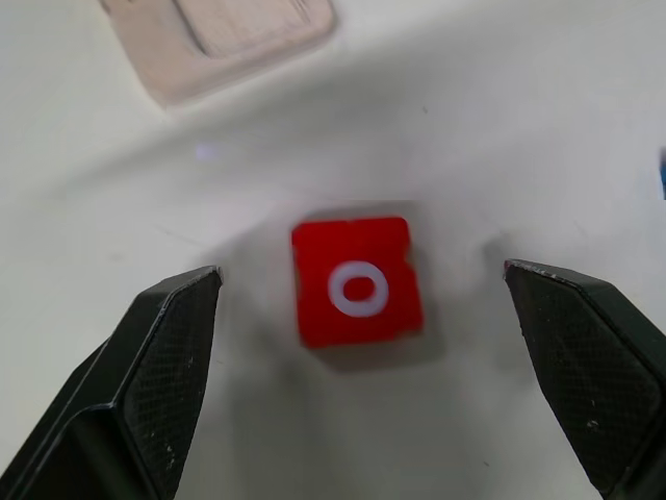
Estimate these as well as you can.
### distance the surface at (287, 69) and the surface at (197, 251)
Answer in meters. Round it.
Approx. 0.06 m

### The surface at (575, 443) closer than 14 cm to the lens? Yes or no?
Yes

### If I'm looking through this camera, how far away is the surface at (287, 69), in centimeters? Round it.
Approx. 13 cm

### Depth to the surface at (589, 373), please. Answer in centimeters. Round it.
Approx. 7 cm

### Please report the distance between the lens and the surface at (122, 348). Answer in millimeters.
Approx. 63 mm

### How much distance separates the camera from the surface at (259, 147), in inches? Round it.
Approx. 5 in

